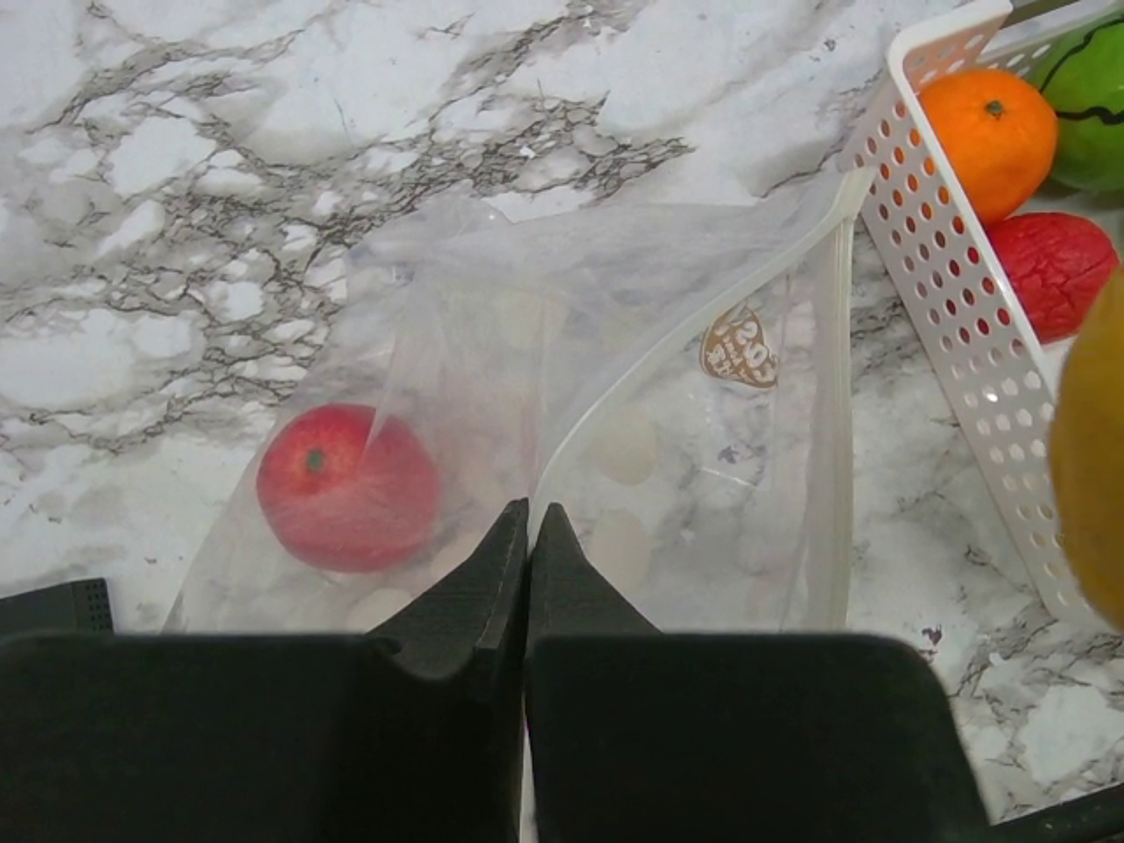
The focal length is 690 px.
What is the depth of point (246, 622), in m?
0.331
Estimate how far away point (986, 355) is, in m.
0.309
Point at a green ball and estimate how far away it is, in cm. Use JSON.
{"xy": [1079, 78], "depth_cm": 31.5}
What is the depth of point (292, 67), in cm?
38.1
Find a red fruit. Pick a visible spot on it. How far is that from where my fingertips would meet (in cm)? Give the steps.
Where the fingertips would meet: pixel (536, 517), depth: about 14.9 cm
Red fruit: pixel (348, 501), depth: about 31.8 cm
Ahead = object depth - fingertip depth = 31.8 - 14.9 = 16.9 cm
Right of the fingertips: about -9.5 cm
Down from the fingertips: about 1.4 cm
Distance = sqrt(ahead^2 + right^2 + down^2) = sqrt(16.9^2 + (-9.5)^2 + 1.4^2) = 19.4 cm
